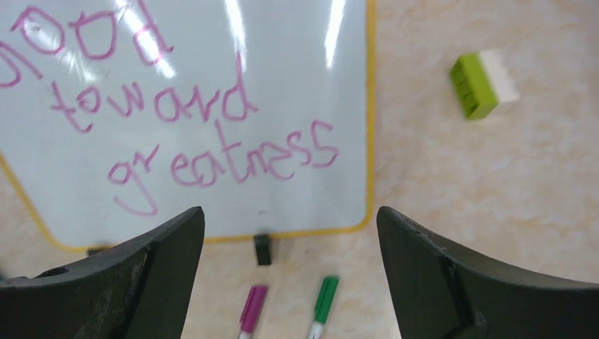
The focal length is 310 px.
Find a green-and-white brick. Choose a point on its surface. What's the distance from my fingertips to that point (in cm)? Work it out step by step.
Where the fingertips would meet: pixel (291, 213), depth ≈ 14.9 cm
Green-and-white brick: pixel (483, 84), depth ≈ 30.6 cm
Forward = object depth - fingertip depth = 30.6 - 14.9 = 15.7 cm
Right of the fingertips ≈ 18.9 cm
Down from the fingertips ≈ -10.8 cm
Straight-line distance = √(forward² + right² + down²) = √(15.7² + 18.9² + (-10.8)²) = 26.8 cm
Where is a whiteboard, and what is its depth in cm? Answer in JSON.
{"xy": [184, 104], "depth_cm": 22.1}
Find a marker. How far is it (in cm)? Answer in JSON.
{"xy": [331, 280], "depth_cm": 27.2}
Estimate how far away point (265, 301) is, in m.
0.28
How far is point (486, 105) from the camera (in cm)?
30.0
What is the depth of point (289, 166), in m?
0.24
